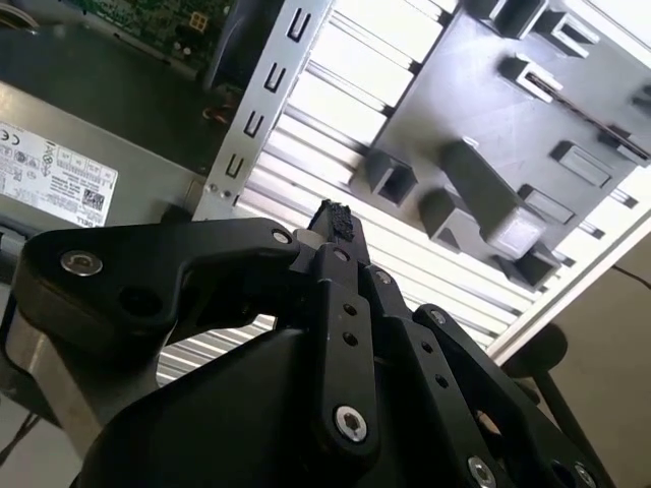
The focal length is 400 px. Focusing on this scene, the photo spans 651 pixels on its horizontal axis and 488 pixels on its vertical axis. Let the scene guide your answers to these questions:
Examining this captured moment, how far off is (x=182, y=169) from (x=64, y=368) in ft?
0.506

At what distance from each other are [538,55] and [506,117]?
0.164 ft

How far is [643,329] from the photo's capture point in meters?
1.601

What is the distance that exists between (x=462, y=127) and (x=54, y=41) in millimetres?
300

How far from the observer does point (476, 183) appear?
11.52 inches

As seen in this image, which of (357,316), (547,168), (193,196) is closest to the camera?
(357,316)

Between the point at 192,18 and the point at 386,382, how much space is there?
29.3cm

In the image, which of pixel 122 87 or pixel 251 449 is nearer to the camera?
pixel 251 449

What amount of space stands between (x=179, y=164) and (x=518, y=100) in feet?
0.900

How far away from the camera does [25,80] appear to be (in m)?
0.194

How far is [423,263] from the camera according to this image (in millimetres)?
422

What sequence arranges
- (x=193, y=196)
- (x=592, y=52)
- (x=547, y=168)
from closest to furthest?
1. (x=193, y=196)
2. (x=592, y=52)
3. (x=547, y=168)

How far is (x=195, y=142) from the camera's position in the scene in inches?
9.08

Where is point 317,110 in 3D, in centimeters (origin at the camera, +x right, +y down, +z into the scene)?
(-0.6, -11.3, 34.1)

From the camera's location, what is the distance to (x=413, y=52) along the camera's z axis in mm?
316

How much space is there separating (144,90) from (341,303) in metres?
0.230

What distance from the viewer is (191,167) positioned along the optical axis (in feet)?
0.677

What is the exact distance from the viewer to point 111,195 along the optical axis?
0.211m

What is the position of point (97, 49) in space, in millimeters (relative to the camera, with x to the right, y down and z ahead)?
(-154, -132, 271)

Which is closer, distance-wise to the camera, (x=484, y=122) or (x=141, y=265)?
(x=141, y=265)

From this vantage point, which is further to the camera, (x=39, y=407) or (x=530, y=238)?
(x=530, y=238)

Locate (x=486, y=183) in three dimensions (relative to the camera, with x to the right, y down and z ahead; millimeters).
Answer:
(113, -42, 279)

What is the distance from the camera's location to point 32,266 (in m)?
0.065
